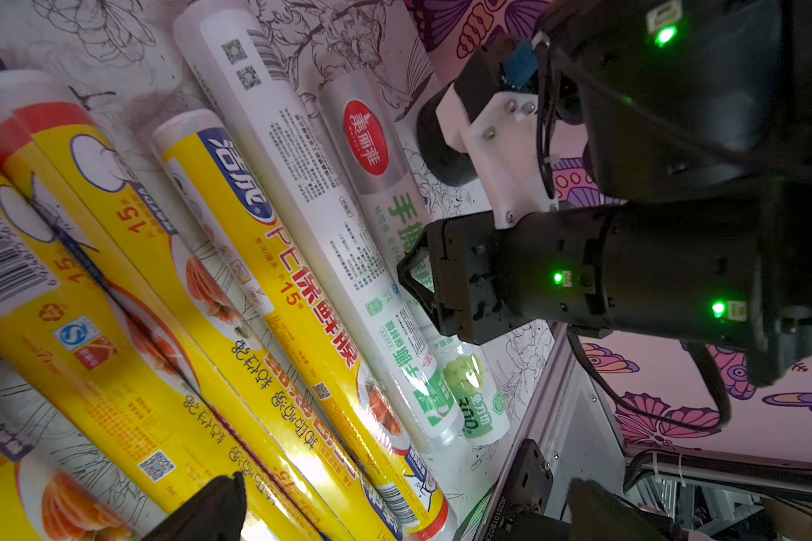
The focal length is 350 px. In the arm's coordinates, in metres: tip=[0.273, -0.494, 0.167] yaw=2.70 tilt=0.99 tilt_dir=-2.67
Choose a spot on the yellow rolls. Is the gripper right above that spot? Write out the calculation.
Yellow rolls: pixel (117, 346)
Going straight down, the gripper lands at: (255, 452)
Error right in the image ≈ -0.062 m
Error up in the image ≈ 0.045 m
Image right, in the arm's axes = (cos(yaw), sin(yaw)) = (cos(2.70), sin(2.70)) = (-0.904, 0.427)
Image up, in the arm's axes = (-sin(yaw), cos(yaw)) = (-0.427, -0.904)
Move = error right · image right + error up · image up = -0.062 · (-0.904, 0.427) + 0.045 · (-0.427, -0.904) = (0.037, -0.067) m
New position = tip + move = (0.273, -0.494) + (0.037, -0.067) = (0.310, -0.561) m
Distance to move = √(0.037² + (-0.067)²) = 0.077 m
Lined up (within 0.02 m)? 0.077 ≥ 0.02, so no
